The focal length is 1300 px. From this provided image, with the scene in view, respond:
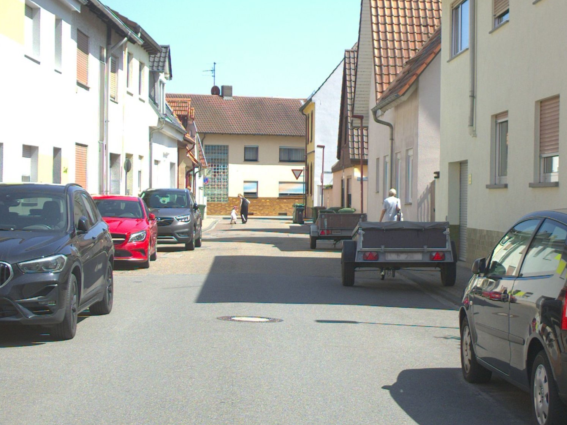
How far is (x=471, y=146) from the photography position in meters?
27.2

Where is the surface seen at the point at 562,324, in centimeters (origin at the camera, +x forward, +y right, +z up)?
(795, 170, -68)

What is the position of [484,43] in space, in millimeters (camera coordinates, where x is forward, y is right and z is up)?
(25095, 3875, 3242)

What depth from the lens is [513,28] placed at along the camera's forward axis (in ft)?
74.5

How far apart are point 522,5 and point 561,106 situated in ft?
10.2

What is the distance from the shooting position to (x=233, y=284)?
816 inches

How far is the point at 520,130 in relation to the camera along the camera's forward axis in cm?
2194

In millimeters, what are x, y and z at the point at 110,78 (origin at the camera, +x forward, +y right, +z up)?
(36048, -4803, 3685)

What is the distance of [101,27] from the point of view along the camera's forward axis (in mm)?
34440

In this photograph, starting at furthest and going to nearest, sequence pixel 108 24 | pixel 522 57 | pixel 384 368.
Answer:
pixel 108 24, pixel 522 57, pixel 384 368

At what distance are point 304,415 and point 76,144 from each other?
22.1 m

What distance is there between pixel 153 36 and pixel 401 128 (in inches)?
329

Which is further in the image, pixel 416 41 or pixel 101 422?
pixel 416 41

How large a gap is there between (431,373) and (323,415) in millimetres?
2553

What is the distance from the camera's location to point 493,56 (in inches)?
974

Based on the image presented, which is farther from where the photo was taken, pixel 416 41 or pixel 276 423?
pixel 416 41

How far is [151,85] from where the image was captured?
44213mm

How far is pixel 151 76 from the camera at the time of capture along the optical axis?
44088mm

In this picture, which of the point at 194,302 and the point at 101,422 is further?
the point at 194,302

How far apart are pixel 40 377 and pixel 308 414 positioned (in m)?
2.96

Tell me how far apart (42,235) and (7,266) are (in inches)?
41.0

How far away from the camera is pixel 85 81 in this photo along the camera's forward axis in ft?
106

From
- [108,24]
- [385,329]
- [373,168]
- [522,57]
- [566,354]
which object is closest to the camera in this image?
[566,354]
